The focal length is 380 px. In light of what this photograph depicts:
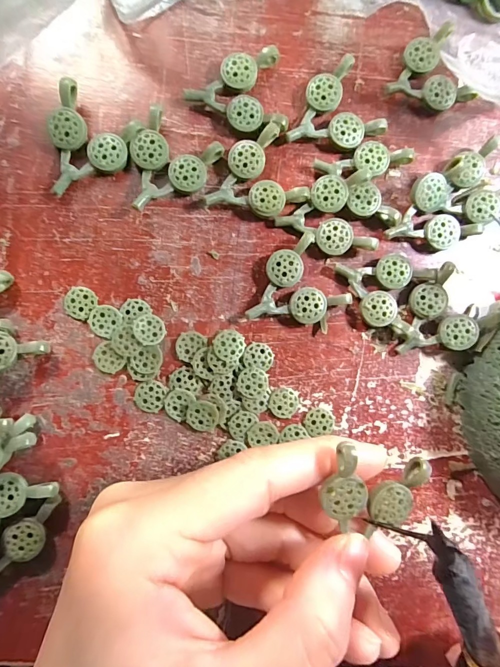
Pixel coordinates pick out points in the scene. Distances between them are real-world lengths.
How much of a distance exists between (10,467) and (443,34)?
23.4 centimetres

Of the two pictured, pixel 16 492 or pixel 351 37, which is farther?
pixel 351 37

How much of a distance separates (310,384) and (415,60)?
0.136m

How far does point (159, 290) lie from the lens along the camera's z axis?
0.470ft

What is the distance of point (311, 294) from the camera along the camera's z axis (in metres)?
0.143

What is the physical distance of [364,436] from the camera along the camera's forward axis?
0.489 feet

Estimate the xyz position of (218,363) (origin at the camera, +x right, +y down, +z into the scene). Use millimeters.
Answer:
(-12, 11, 141)

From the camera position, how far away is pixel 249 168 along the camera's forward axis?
143 mm

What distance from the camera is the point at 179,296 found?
14.4 centimetres

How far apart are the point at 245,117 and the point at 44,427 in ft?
0.450

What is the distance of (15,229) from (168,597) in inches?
5.15

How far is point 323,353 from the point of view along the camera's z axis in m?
0.149

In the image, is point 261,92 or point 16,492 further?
point 261,92

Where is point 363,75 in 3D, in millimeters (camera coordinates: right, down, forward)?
(47, -106, 155)

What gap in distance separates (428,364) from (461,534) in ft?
0.226

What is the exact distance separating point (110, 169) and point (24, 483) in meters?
0.115

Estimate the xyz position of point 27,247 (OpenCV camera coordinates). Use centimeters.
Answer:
(-8.2, -3.2, 13.9)

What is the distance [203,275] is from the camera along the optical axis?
0.145 meters

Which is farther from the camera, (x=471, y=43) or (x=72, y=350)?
(x=471, y=43)

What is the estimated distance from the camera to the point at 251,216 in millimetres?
148

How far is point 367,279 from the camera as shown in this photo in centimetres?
15.2
